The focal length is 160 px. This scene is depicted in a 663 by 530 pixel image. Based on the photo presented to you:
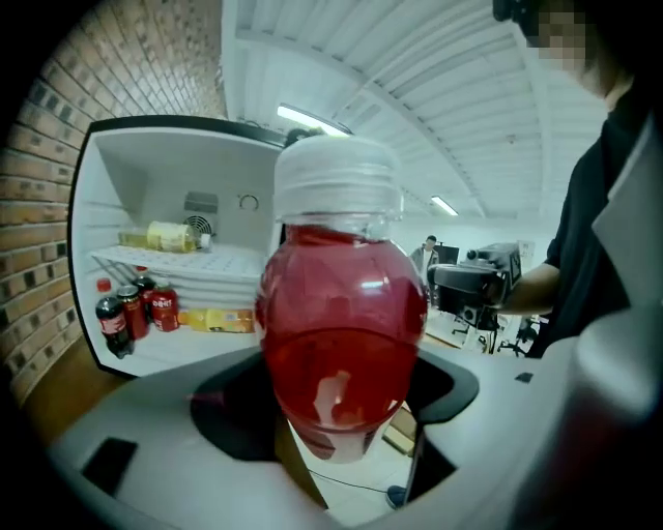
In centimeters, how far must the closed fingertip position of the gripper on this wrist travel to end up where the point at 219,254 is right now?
37.3

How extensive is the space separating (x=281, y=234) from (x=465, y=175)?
3.660m

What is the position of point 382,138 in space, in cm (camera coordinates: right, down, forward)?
(79.0, -199.5, 208.4)

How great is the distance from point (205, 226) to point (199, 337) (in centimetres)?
28.6

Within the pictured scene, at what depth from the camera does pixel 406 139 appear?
1.942 metres

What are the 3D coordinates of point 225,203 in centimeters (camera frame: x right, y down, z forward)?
(-27.5, -14.6, 33.5)

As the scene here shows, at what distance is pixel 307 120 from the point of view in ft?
4.808

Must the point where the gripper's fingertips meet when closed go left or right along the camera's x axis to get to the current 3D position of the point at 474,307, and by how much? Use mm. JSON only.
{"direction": "right", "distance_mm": 222}

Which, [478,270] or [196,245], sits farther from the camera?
[196,245]

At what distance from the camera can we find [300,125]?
2110 mm

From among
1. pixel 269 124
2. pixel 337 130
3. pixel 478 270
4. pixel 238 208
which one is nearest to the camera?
pixel 478 270

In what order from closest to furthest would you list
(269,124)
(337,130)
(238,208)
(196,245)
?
(196,245) → (238,208) → (337,130) → (269,124)

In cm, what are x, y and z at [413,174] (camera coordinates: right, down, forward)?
(173.0, -188.0, 291.4)

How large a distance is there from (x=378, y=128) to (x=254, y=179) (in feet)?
8.290

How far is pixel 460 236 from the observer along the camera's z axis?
145.79 inches

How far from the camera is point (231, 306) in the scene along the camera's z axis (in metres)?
0.368

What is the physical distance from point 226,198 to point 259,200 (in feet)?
0.282

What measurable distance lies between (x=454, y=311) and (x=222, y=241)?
1.719 ft

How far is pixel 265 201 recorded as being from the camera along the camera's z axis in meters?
0.374

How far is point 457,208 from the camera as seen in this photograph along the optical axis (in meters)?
3.760

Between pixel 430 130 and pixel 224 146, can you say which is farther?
pixel 430 130

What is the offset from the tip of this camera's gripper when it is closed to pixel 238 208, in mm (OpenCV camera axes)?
(-251, -188, 243)

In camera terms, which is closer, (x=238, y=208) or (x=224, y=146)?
(x=224, y=146)

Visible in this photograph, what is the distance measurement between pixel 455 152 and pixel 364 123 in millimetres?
1518

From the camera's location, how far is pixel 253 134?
6.72 inches

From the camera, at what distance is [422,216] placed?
4790 mm
